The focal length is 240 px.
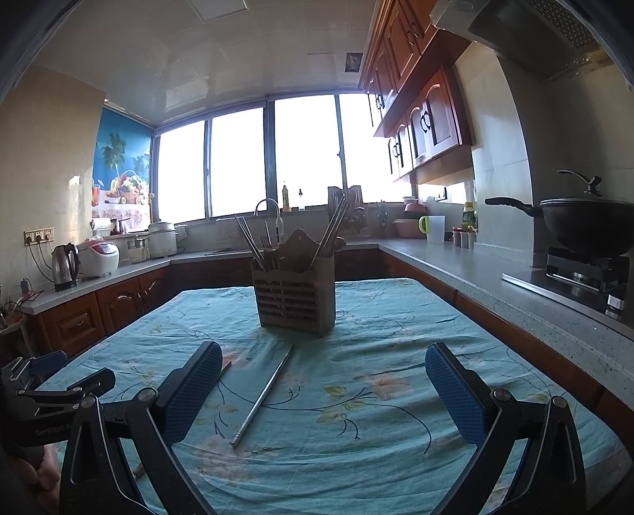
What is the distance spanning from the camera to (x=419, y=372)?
0.922ft

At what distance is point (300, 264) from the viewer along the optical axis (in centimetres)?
46.6

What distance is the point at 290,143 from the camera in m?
2.050

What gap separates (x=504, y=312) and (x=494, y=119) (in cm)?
73.2

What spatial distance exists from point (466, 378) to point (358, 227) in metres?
1.795

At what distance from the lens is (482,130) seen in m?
0.676

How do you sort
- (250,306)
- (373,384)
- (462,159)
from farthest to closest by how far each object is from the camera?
(462,159), (250,306), (373,384)

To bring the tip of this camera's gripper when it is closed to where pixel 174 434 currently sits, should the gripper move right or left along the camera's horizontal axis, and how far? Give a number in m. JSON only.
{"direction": "left", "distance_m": 0.049}

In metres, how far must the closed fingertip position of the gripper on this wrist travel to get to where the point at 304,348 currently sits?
0.266

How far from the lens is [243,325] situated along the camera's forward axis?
0.483 m

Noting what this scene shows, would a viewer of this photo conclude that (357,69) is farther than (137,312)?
Yes

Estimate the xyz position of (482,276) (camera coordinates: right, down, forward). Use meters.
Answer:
(0.401, 0.011, 0.513)

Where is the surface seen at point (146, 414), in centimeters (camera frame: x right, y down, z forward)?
(-5.3, 4.3, 5.0)

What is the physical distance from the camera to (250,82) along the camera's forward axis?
1.646 metres

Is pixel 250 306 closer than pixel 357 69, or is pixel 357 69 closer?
pixel 250 306

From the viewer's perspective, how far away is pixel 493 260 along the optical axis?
69.9 centimetres

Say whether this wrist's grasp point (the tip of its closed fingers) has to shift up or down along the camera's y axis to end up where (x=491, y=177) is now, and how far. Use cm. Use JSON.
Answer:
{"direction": "up", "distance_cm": 39.1}

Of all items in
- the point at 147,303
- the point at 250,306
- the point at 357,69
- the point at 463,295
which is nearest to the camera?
the point at 463,295

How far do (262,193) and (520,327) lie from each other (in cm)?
220.7

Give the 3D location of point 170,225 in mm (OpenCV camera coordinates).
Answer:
(-1303, -401, 1793)

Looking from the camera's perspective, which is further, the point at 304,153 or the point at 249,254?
the point at 304,153

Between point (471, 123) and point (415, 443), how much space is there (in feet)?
3.615

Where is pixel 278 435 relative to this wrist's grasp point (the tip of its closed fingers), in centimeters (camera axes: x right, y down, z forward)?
(-4.4, 12.4, 6.8)

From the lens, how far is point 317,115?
1.996 m

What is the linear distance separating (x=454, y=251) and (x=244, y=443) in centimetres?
100.9

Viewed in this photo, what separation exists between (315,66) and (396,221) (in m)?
1.499

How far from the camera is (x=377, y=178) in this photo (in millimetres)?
2085
